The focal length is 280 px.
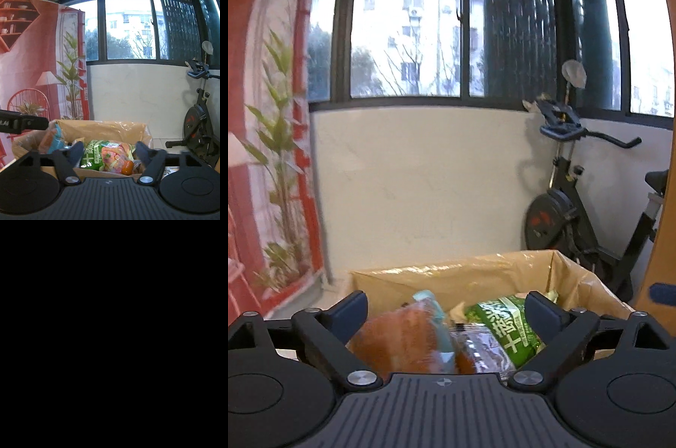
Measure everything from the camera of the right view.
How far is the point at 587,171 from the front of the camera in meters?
1.511

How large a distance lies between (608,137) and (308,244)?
1.568 metres

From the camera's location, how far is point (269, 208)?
942 mm

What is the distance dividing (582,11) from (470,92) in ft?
3.551

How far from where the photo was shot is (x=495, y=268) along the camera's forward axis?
1.209 ft

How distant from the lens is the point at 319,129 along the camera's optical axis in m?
1.304

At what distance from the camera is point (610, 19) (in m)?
1.222

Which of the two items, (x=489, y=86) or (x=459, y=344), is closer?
(x=459, y=344)

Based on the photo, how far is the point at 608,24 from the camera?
125.8 cm

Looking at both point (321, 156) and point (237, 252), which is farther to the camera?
point (321, 156)

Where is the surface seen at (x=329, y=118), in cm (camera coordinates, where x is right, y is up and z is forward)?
(-63.5, 55.5, 130.6)

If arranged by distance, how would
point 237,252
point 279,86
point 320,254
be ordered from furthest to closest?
point 320,254 → point 279,86 → point 237,252

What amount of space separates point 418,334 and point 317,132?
1.401 meters

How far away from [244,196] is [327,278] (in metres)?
0.822

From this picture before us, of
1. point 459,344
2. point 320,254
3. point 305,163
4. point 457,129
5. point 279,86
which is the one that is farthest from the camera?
point 457,129

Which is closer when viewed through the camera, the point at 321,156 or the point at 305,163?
the point at 305,163

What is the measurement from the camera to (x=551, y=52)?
1.641 metres

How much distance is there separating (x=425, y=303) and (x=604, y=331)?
0.184 metres

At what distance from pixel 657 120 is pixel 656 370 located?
1487 millimetres

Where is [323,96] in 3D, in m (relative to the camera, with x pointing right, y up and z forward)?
(-0.735, 0.740, 1.386)

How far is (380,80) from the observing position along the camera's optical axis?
1.439m

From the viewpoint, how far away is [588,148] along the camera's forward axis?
1.462m

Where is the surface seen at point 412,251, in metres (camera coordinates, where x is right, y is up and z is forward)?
(-0.242, -0.164, 1.682)
